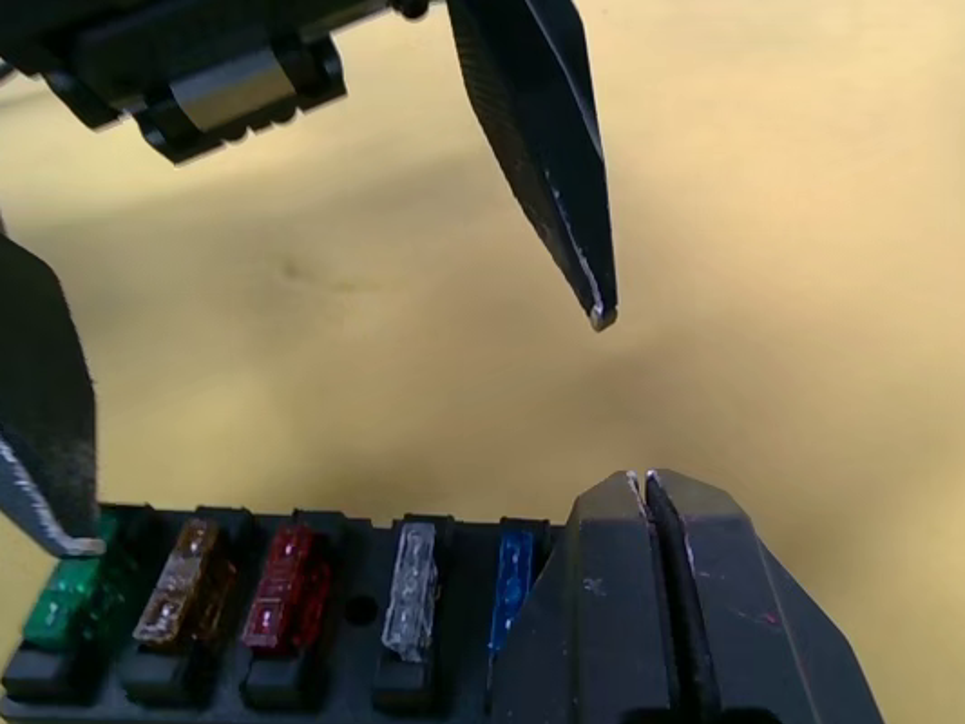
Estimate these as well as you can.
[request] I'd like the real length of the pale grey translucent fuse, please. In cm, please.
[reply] about 2.0 centimeters
